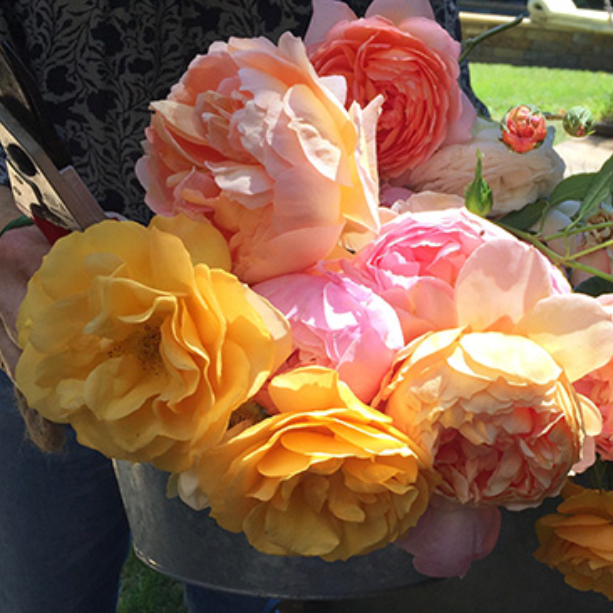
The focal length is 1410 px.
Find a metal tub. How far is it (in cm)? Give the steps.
Position in the image: (235, 555)
Opposite edges: (128, 518), (426, 578)
Apparent size = √((426 - 128)² + (578 - 518)²) = 304 px
True size ≈ 18.6 cm
Distance from the camera = focal length · true size / apparent size = 1410 · 18.6 / 304 = 86.3 cm
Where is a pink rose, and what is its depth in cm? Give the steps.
Position in the image: (265, 156)
Opposite edges: (180, 81), (364, 243)
Apparent size = √((364 - 180)² + (243 - 81)²) = 245 px
True size ≈ 13.7 cm
Distance from the camera = focal length · true size / apparent size = 1410 · 13.7 / 245 = 78.8 cm
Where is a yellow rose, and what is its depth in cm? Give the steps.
Position in the image: (144, 339)
Opposite edges: (20, 315), (282, 362)
Apparent size = √((282 - 20)² + (362 - 315)²) = 266 px
True size ≈ 13.6 cm
Distance from the camera = focal length · true size / apparent size = 1410 · 13.6 / 266 = 72.1 cm
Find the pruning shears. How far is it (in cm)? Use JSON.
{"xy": [36, 151], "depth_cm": 82.7}
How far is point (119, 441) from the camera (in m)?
0.722
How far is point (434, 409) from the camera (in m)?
0.740
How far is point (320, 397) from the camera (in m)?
0.736
